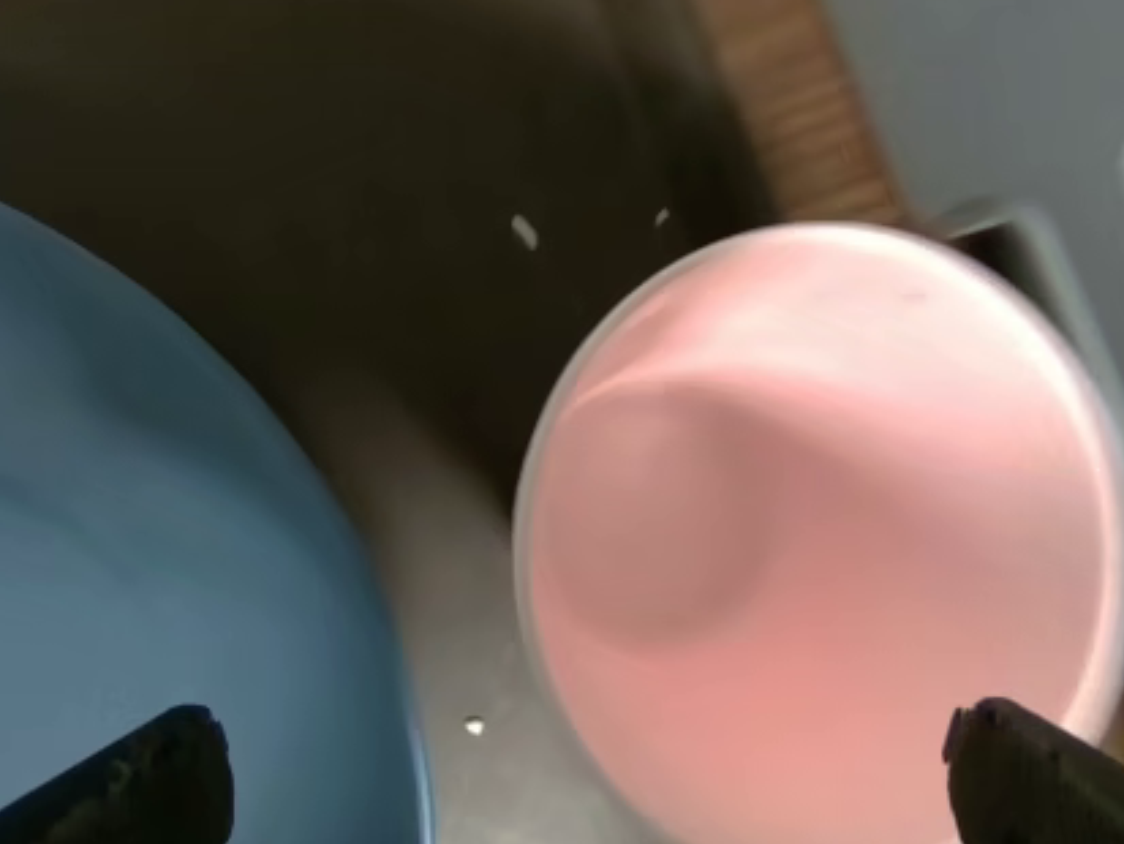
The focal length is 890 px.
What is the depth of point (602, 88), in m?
0.184
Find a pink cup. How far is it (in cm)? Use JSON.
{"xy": [937, 521], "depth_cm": 12.5}
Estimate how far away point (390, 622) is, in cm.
12.4
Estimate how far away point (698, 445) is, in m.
0.167
